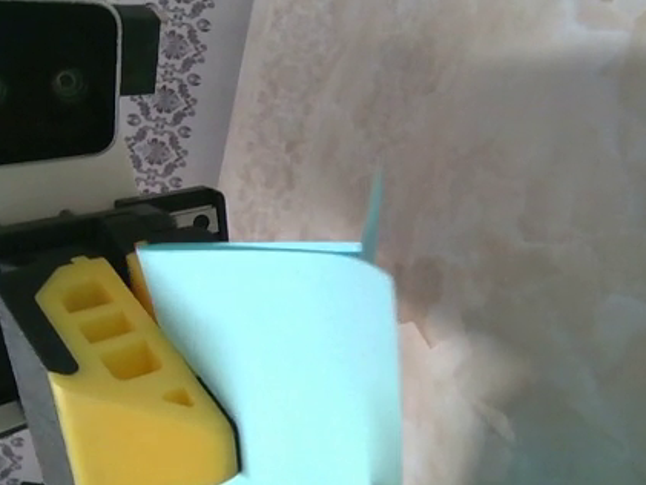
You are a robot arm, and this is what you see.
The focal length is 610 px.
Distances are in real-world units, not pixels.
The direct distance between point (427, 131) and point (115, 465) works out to 154 mm.
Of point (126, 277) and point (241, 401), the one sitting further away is point (126, 277).
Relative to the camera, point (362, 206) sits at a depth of 273 mm.
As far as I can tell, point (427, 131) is 224 mm from the camera.
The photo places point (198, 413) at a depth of 125 mm.
